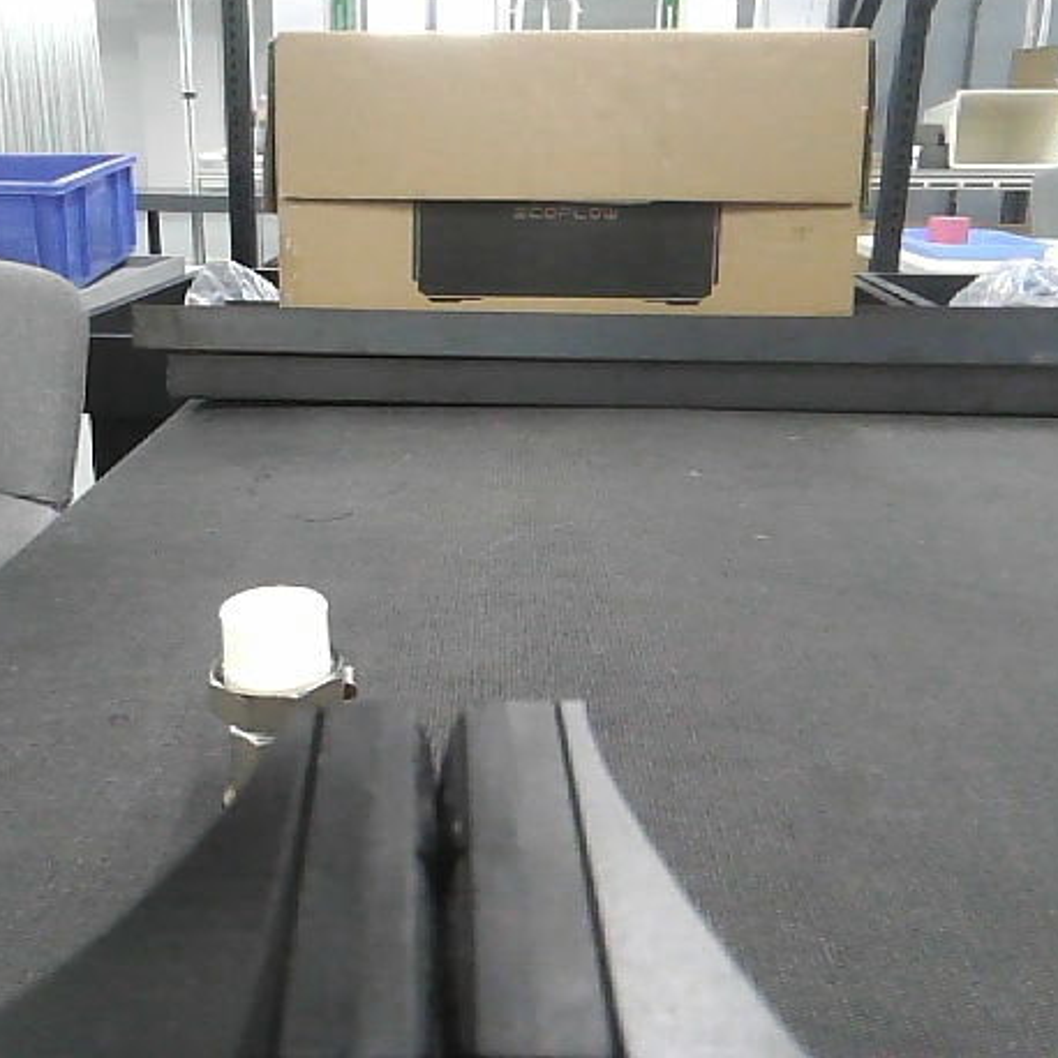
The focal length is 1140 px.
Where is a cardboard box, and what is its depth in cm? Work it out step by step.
Position in the image: (594, 169)
Edge pixels: (278, 172), (862, 172)
Span in the image = 862 - 278 = 584 px
Actual span ≈ 46.9 cm
Distance from the camera = focal length * actual span / span in the image = 1140 * 46.9 / 584 = 91.6 cm
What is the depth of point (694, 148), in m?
0.90
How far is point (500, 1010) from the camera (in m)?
0.07
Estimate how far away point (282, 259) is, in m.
0.97
